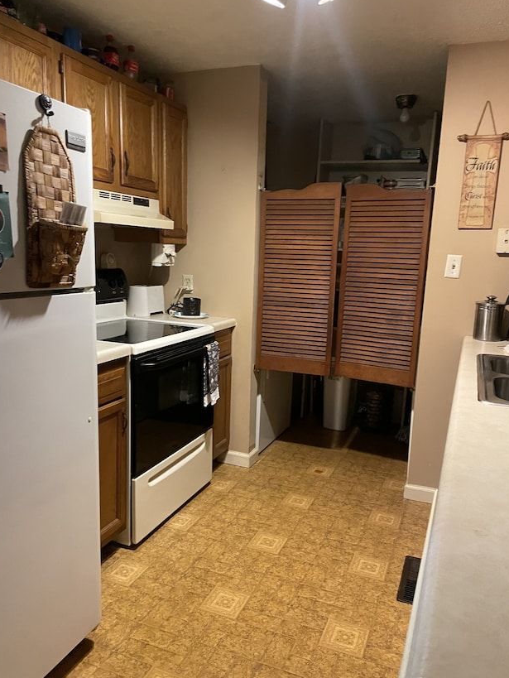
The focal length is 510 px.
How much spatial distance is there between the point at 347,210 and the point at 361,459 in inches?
64.0

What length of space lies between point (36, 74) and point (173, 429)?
164cm

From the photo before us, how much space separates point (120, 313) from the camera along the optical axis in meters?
2.96

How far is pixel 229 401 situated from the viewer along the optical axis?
319 cm

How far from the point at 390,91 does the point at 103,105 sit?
184cm

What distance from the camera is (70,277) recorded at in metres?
1.47

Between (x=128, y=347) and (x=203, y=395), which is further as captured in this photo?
(x=203, y=395)

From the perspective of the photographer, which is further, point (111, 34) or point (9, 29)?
point (111, 34)

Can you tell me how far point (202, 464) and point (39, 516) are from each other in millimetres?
1434

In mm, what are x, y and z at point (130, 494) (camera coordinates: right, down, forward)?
(-544, 683, 2232)

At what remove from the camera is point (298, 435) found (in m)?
3.81

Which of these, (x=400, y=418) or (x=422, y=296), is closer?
(x=422, y=296)

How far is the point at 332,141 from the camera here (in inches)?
169

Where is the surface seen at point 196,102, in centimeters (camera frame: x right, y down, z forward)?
(-34, -141, 305)

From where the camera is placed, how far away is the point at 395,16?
2172 millimetres

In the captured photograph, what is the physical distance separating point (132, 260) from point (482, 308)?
2.05 m

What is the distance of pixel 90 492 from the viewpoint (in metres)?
1.65

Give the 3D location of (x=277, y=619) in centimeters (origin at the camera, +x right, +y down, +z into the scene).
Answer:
(9, 104, 188)

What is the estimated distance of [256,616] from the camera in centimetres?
190

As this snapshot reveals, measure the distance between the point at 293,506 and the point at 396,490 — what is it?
66 cm

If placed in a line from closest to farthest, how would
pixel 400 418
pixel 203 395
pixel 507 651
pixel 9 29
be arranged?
1. pixel 507 651
2. pixel 9 29
3. pixel 203 395
4. pixel 400 418

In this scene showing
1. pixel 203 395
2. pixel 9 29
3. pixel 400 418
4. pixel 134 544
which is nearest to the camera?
pixel 9 29

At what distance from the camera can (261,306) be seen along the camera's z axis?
3.15 meters
